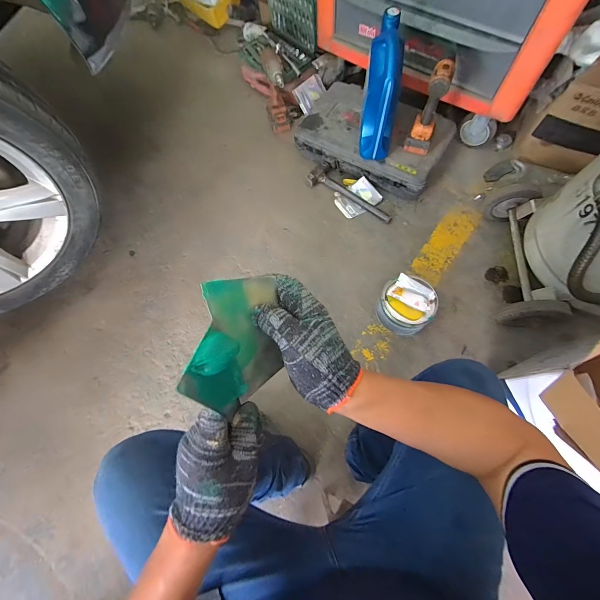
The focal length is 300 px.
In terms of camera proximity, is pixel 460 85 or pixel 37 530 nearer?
pixel 37 530

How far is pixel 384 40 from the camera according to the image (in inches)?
29.73

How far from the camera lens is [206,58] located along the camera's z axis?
1335mm

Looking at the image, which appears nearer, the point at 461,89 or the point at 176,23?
the point at 461,89

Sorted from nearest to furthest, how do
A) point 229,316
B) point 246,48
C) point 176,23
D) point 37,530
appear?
point 229,316 → point 37,530 → point 246,48 → point 176,23

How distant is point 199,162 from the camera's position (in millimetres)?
1123

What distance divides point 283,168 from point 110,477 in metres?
1.05

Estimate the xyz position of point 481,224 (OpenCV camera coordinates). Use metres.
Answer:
(0.593, -0.246, 0.971)

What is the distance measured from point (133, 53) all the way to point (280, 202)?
101.1 centimetres

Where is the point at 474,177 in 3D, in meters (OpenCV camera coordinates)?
(0.636, -0.446, 1.086)

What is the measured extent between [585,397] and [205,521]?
0.63 m

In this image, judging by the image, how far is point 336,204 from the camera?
1066mm

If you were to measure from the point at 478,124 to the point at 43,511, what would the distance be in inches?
67.16

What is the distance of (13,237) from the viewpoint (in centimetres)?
74.5

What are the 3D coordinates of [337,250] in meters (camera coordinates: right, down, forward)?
(0.126, -0.167, 0.995)

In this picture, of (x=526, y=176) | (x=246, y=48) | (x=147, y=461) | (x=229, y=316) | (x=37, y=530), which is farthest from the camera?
(x=246, y=48)

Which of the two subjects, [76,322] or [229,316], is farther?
[76,322]

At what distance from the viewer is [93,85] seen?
3.889 ft

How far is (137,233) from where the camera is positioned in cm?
102.8

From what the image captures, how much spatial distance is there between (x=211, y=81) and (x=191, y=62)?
16.0 centimetres

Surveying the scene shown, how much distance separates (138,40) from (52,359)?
4.592 feet

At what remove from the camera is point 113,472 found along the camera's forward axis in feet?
1.36

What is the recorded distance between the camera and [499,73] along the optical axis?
84.7 cm
